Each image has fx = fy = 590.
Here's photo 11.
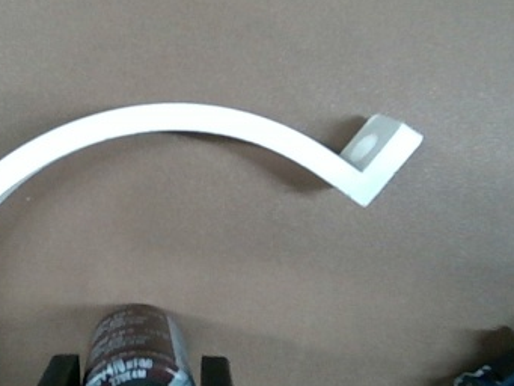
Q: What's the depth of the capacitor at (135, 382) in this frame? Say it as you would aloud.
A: thirteen centimetres
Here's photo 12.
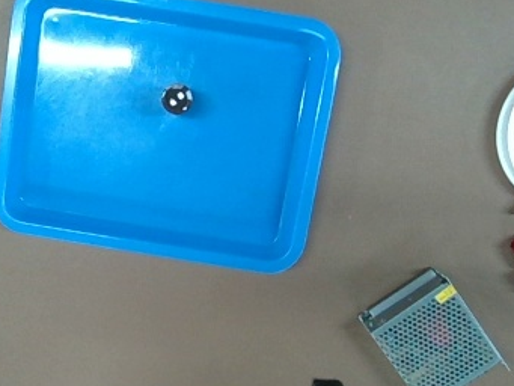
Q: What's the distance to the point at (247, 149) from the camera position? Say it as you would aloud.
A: sixty-three centimetres
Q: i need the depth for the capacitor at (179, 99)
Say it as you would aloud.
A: fifty-seven centimetres
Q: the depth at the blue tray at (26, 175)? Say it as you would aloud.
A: sixty-one centimetres
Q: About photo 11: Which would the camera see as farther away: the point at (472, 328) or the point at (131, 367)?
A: the point at (472, 328)
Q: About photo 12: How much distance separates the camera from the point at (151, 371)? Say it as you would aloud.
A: sixty-six centimetres
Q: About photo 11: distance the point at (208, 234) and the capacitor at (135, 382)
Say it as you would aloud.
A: six centimetres
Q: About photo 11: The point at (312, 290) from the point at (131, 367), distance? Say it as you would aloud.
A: seven centimetres
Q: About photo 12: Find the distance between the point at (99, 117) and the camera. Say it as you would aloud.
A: sixty-one centimetres
